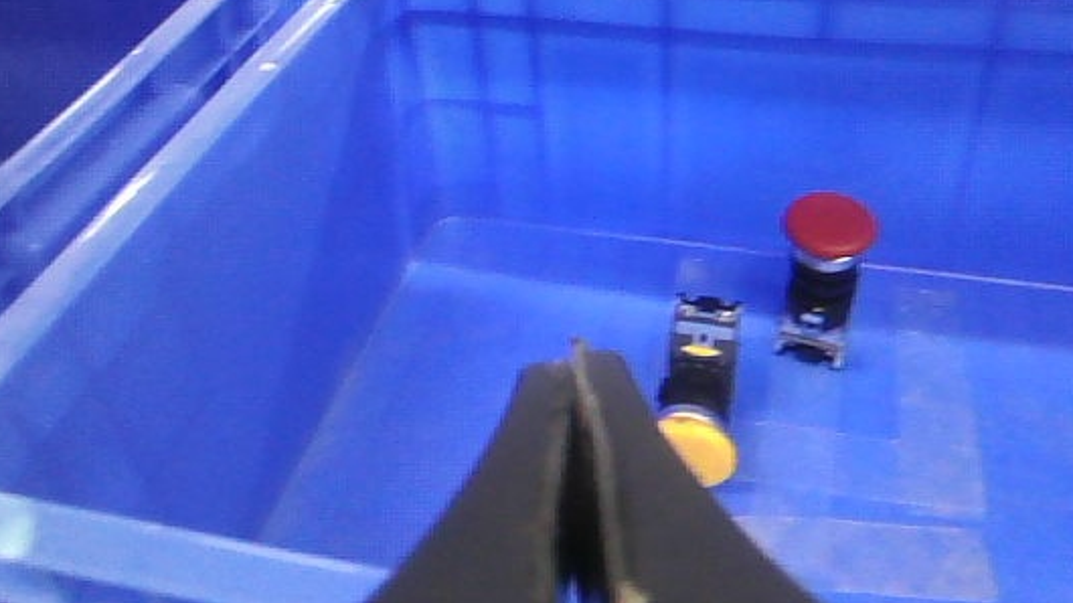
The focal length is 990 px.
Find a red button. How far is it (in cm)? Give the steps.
Pixel: (831, 231)
Edge pixels: (784, 225), (877, 225)
Apparent size = 877 - 784 = 93 px
True size ≈ 3.8 cm
Depth = focal length * true size / apparent size = 990 * 3.8 / 93 = 40.5 cm
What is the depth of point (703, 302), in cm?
44.3
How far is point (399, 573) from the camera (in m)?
0.072
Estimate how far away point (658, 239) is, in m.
0.523
